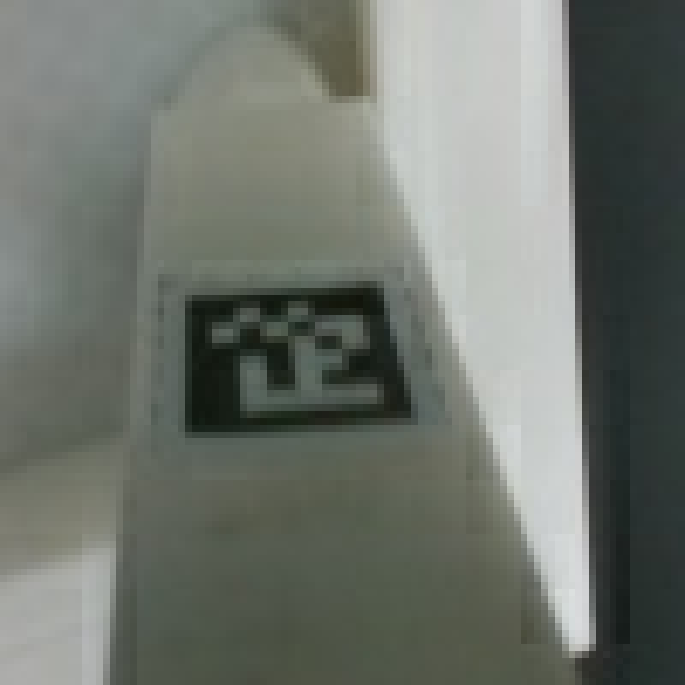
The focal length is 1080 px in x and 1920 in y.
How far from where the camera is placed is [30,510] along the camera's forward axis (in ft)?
0.60

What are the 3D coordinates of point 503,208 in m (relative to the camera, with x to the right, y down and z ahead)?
(0.024, -0.011, 0.164)

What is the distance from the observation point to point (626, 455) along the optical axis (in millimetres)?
206

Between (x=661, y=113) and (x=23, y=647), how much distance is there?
119 millimetres

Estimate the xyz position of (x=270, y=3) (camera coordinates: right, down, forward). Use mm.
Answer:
(-12, -32, 180)

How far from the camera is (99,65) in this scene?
0.582 feet

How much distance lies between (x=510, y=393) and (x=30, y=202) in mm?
81

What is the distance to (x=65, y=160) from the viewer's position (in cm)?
18.0

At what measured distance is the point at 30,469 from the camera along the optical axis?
0.616 feet

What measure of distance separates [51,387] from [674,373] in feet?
0.37

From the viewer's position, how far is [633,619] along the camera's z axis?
0.697 ft

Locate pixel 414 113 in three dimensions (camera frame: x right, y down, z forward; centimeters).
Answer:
(1.1, -1.9, 16.0)

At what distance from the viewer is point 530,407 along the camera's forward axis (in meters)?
0.17

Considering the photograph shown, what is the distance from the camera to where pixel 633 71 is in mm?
192

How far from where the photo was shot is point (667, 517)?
0.21 m
